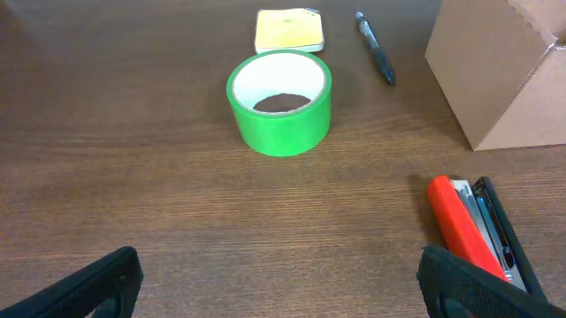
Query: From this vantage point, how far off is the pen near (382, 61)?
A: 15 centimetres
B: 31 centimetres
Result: B
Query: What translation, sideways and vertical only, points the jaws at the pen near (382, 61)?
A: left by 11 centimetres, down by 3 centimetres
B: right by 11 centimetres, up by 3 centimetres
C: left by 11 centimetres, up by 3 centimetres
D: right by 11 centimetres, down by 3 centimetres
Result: B
